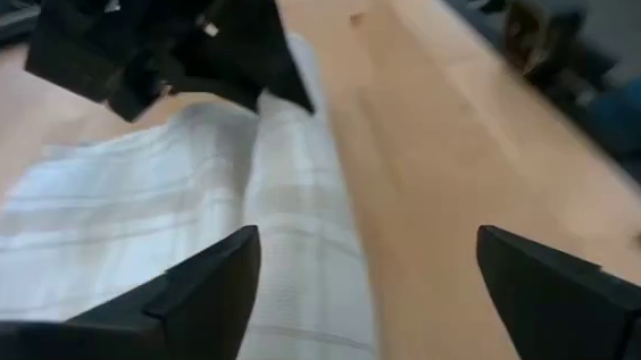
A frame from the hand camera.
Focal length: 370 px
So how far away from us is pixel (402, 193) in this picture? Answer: 9.1 inches.
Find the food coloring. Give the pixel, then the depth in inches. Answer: Not visible.
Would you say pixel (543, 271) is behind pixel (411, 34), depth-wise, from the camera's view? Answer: No.
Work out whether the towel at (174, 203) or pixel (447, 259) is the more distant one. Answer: The towel at (174, 203).
